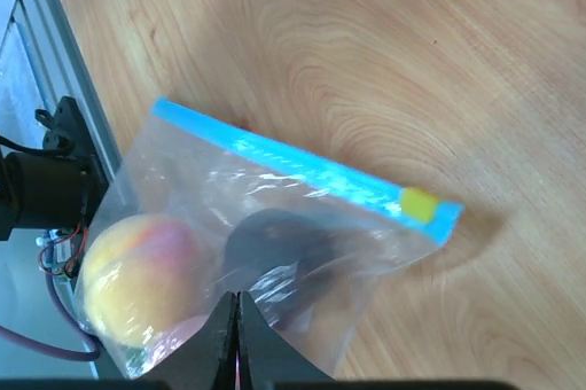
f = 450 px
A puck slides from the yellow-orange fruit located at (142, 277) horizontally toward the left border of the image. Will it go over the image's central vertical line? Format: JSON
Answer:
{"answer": "no"}
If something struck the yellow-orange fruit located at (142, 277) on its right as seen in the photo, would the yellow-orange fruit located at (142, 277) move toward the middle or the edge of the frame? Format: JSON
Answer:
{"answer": "the edge"}
